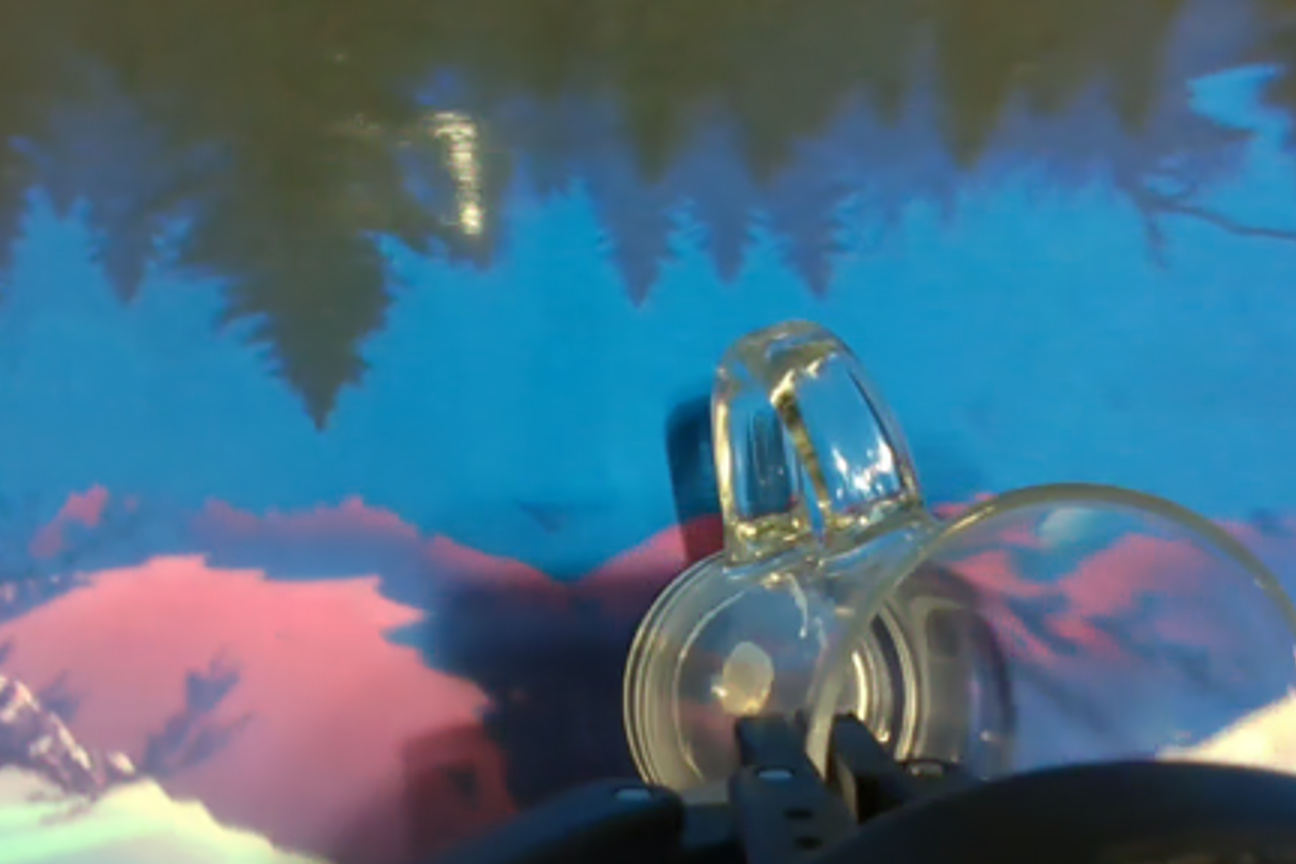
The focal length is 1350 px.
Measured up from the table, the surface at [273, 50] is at 0 mm.
